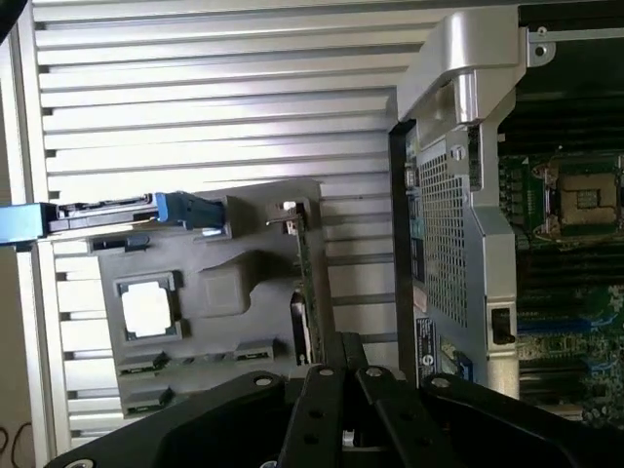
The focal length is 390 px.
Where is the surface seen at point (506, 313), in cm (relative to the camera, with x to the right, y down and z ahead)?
(10.5, 4.1, 20.5)

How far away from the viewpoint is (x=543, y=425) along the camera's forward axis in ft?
0.278

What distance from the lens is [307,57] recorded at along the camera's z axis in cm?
36.1

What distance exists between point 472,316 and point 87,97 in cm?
38.4

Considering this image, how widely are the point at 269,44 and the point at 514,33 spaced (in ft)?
0.759

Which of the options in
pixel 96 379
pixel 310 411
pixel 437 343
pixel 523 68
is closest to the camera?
pixel 310 411

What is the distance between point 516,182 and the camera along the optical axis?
1.141ft

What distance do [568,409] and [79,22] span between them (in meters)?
0.589

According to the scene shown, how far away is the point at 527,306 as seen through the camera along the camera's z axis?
14.04 inches

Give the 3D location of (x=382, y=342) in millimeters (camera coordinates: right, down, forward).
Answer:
(69, 101, 372)

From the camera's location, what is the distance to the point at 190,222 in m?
0.238

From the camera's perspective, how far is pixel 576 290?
1.169 ft

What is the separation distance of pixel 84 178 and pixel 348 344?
0.338 meters

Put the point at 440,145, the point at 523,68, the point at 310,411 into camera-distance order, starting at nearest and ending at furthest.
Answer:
the point at 310,411 → the point at 523,68 → the point at 440,145

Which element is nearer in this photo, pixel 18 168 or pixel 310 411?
pixel 310 411

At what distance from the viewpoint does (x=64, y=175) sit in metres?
0.367

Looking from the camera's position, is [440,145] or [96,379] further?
[96,379]

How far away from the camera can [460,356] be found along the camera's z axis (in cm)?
24.0

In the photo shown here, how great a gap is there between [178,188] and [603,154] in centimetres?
39.8

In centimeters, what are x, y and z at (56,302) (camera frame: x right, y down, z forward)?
(-25.0, 6.3, 37.2)

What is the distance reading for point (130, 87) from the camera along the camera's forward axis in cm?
36.3

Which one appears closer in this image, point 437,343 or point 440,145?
point 440,145

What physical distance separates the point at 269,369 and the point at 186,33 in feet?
1.074
